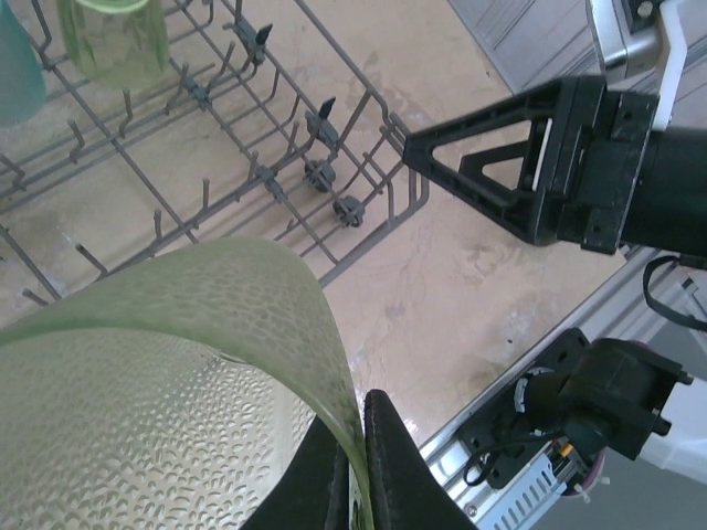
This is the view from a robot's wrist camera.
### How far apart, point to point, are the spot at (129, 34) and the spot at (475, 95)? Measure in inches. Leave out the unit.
15.9

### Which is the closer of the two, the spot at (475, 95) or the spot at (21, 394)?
spot at (21, 394)

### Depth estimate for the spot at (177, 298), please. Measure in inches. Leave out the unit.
3.0

